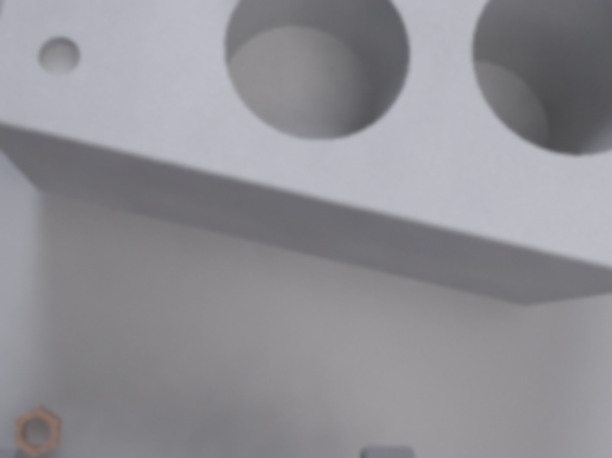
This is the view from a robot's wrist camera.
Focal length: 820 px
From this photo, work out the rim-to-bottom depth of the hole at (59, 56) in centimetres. 0.4 centimetres
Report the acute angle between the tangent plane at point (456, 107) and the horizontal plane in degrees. 0 deg
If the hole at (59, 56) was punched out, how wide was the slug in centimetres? 0.7 centimetres
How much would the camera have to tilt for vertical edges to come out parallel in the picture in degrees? 78 deg
